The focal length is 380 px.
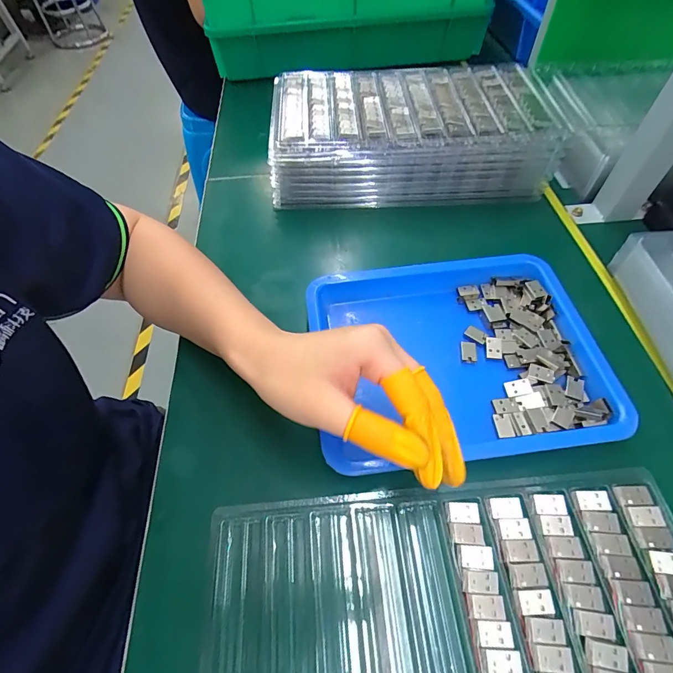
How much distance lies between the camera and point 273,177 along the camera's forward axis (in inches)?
16.08

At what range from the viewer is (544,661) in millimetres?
205

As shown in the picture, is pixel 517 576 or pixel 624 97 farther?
pixel 624 97

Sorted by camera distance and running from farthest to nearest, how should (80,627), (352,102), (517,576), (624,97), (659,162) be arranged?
(624,97)
(352,102)
(659,162)
(80,627)
(517,576)

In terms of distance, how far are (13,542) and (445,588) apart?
25.5 centimetres

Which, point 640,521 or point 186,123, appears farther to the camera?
point 186,123

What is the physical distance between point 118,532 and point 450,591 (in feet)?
0.898

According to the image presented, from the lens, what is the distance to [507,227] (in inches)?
16.71

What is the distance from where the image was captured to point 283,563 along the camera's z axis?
24.3 cm

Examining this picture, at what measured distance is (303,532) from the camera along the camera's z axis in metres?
0.246

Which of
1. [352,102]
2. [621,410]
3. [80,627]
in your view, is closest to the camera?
[621,410]

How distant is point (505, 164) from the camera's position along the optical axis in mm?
392

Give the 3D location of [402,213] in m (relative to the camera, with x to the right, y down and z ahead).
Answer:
(0.073, -0.138, 0.430)

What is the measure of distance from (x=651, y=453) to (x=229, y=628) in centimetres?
30.3

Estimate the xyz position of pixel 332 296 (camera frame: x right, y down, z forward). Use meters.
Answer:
(-0.004, -0.035, 0.339)

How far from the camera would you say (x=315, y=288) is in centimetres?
33.3

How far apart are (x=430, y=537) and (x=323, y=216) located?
33.1 cm

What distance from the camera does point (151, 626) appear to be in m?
0.225

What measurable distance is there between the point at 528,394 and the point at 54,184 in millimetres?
371

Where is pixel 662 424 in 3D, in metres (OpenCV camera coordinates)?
(0.243, 0.065, 0.287)

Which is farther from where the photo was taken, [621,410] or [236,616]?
[621,410]

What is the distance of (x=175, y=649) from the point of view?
0.220 m

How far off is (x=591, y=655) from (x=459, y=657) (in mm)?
70
